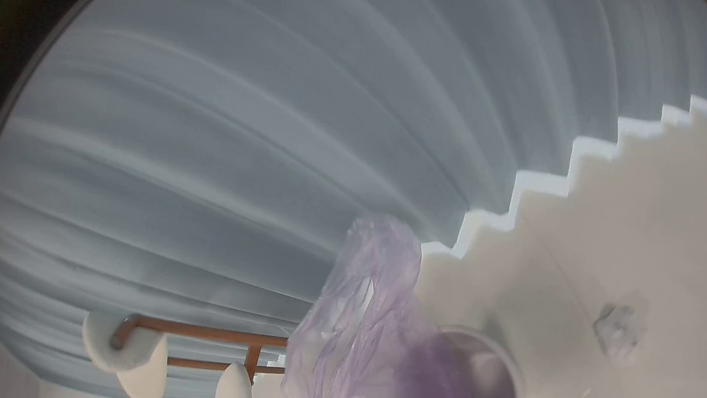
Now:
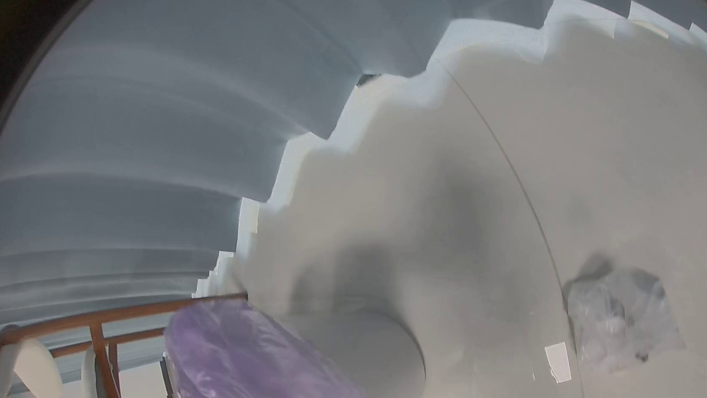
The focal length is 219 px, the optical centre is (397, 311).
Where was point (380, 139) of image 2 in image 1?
[486, 252]
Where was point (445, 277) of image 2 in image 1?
[531, 327]
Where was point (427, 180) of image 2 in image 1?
[517, 276]
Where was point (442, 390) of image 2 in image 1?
[535, 394]
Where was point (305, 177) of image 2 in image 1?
[433, 270]
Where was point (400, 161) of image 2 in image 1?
[500, 266]
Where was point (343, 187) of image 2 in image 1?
[464, 279]
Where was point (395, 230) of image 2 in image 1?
[501, 304]
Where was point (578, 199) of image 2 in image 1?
[593, 279]
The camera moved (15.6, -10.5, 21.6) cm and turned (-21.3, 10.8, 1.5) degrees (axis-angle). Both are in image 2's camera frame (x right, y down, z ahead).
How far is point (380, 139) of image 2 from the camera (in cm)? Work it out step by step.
In image 1: (486, 252)
Lens distortion: too large to triangulate
Depth by eye: about 26.9 cm
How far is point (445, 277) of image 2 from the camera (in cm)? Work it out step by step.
In image 1: (531, 327)
Lens distortion: too large to triangulate
Depth by eye: about 25.9 cm
